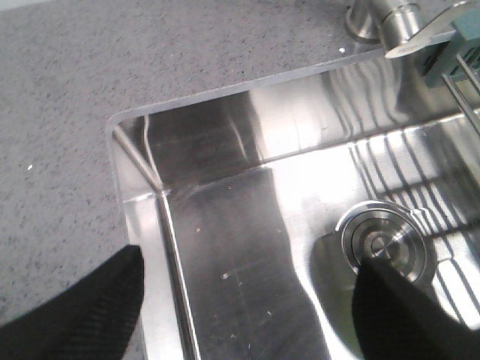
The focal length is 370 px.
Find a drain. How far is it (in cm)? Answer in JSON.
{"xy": [377, 229], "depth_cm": 51.0}
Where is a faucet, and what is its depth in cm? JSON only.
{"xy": [392, 22], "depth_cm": 31.4}
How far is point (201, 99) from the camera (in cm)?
36.3
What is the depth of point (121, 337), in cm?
9.8
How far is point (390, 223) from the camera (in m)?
0.51
